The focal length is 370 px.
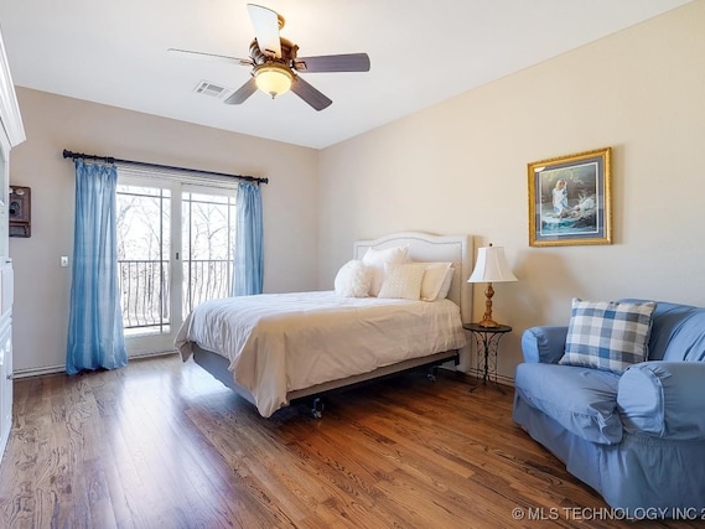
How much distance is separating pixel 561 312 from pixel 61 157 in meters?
4.98

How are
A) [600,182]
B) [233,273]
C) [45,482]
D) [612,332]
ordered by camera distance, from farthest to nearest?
[233,273], [600,182], [612,332], [45,482]

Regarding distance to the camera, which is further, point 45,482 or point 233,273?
point 233,273

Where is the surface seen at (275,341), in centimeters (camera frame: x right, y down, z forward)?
(-51, 50, 241)

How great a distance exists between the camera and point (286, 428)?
2524 mm

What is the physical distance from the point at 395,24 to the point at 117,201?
134 inches

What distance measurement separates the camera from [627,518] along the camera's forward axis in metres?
1.67

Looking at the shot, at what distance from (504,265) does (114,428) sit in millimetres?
3203

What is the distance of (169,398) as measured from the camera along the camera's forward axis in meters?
3.03

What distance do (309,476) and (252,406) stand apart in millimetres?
1075

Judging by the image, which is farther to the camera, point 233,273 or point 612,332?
point 233,273

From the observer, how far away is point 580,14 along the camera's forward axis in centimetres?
256

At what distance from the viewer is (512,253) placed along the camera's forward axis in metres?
3.46

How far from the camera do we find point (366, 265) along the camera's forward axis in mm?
3904

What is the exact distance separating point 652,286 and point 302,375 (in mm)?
2518

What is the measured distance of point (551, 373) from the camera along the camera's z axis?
2160 millimetres

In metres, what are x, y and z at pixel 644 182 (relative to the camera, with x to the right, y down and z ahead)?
(2.07, -0.58, 2.69)

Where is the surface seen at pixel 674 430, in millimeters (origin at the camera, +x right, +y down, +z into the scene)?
(1360, 703, 1605)

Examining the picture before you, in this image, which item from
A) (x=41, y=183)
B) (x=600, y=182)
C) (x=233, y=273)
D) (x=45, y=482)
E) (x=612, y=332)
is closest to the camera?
(x=45, y=482)

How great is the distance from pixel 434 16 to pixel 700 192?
210 cm

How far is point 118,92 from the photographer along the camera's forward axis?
11.9 ft

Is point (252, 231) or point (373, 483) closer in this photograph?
point (373, 483)

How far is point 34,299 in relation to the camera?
3575 mm
